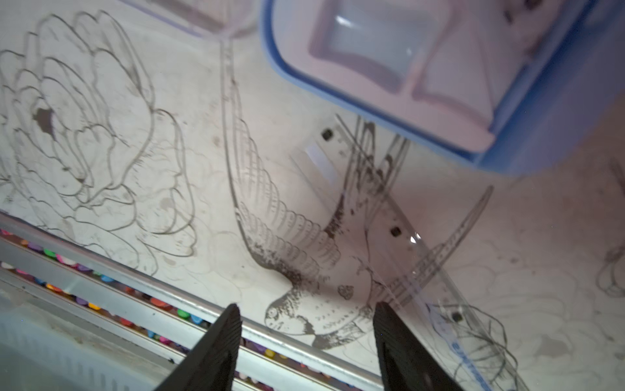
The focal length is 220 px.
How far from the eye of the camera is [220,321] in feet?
0.268

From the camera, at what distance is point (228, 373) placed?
83mm

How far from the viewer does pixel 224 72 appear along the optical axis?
0.095 metres

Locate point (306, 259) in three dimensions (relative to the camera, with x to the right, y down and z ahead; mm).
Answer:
(0, 32, 113)

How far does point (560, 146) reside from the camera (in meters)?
0.063

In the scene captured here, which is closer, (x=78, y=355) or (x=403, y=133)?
(x=403, y=133)

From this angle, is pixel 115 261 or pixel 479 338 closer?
pixel 479 338

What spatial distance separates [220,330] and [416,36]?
0.112 metres

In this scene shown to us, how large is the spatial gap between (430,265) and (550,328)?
0.191 ft

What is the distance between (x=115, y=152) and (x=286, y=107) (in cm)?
9.9

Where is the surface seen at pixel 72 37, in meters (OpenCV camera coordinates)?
(-0.113, -0.069, 0.105)

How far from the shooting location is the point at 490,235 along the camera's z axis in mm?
92

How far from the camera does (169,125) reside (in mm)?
108

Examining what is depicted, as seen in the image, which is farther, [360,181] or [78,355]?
[78,355]

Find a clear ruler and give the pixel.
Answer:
[395,234]

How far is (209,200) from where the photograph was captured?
0.115m

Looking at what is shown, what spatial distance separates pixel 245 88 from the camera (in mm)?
95

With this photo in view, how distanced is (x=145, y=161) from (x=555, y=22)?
168 millimetres
